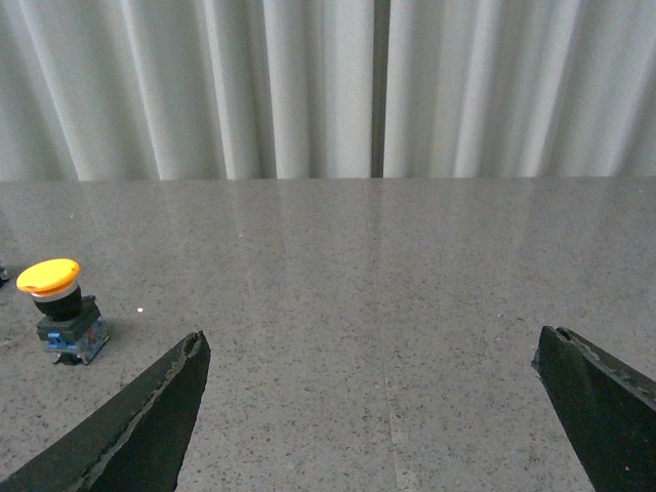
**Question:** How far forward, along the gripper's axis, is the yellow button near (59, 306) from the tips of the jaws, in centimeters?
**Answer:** In the pointing direction, the distance still to close between the jaws and the yellow button near (59, 306) is 15.5 centimetres.

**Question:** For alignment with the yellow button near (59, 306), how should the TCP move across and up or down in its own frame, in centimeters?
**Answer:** The sideways and vertical offset from the gripper's axis to the yellow button near (59, 306) is 20.1 centimetres left and 11.1 centimetres down.

